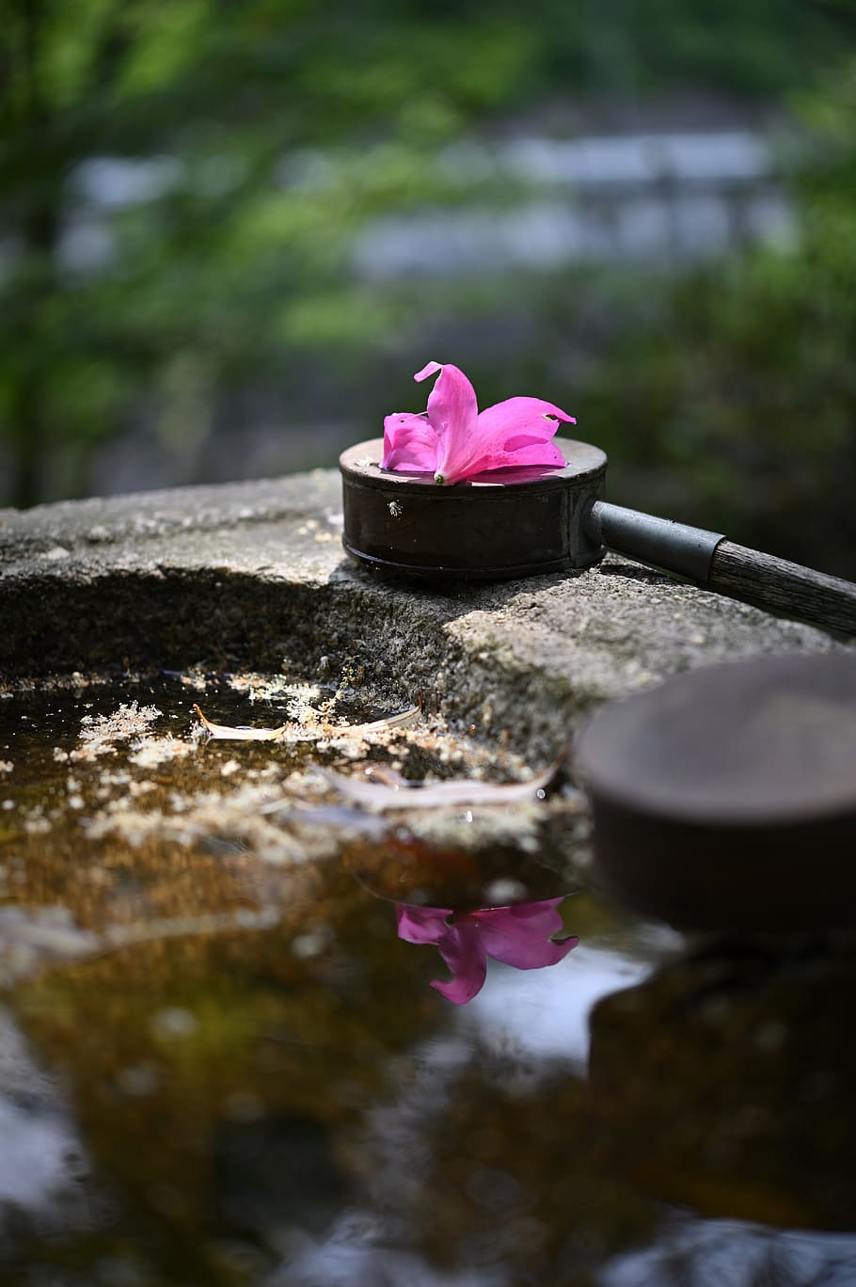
[request] Is the pink petal located at [503, 439] nearer than 100 cm to the camera or not? Reply YES or NO.
[reply] YES.
[request] what is distance of point [179, 938] to the camera
Answer in cm.
[reply] 44.5 cm.
[request] Distance, the pink petal located at [503, 439] to the pink flower located at [468, 431] (cm)?
[reply] 1.3 cm.
